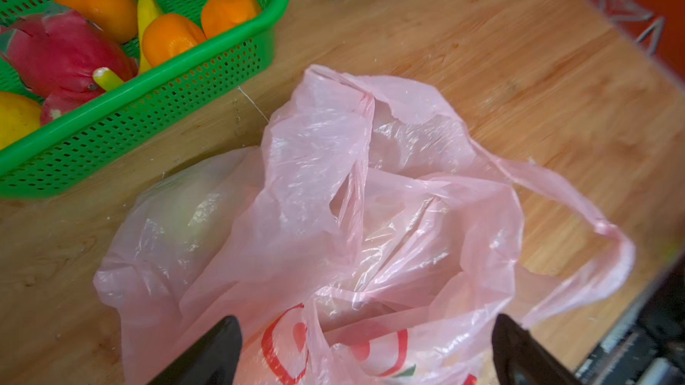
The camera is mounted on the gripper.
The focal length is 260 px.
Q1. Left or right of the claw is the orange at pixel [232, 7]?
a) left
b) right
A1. a)

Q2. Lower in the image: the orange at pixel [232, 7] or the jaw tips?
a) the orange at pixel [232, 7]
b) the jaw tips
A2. b)

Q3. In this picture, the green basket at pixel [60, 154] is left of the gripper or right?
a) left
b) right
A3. a)

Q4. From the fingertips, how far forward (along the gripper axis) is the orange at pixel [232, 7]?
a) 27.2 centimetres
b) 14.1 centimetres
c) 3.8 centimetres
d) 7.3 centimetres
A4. a)

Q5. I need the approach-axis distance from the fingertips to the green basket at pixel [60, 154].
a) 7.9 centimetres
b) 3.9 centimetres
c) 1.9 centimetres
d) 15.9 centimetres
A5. d)

